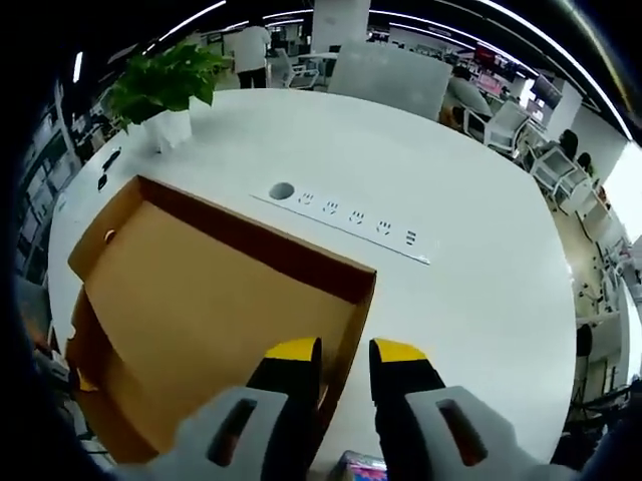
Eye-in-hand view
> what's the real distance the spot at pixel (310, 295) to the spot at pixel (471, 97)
2501 millimeters
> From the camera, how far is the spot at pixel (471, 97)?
1470 millimeters
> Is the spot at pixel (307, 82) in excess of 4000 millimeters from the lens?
No
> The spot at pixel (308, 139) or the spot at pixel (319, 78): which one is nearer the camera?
The spot at pixel (308, 139)
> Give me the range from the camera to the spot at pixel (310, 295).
153 millimeters
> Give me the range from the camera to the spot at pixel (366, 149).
420 millimeters
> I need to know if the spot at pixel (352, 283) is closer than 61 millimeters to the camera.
No
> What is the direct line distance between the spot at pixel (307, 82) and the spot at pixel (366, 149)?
2565 millimeters
